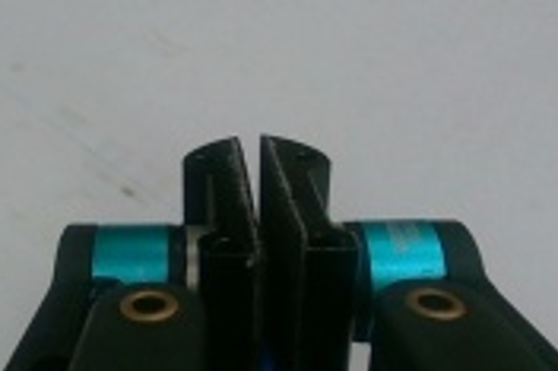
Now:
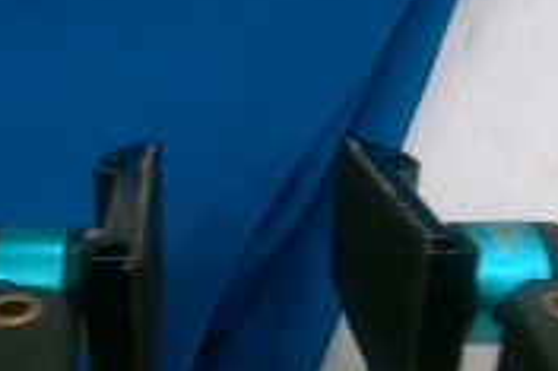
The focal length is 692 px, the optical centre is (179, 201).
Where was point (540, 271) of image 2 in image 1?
on the gripper
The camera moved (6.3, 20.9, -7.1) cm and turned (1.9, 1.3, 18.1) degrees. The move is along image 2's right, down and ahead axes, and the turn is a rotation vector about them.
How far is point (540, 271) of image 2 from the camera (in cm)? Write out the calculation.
In image 1: it moves with the camera, so can't triangulate
Depth by eye ~ 7.8 cm
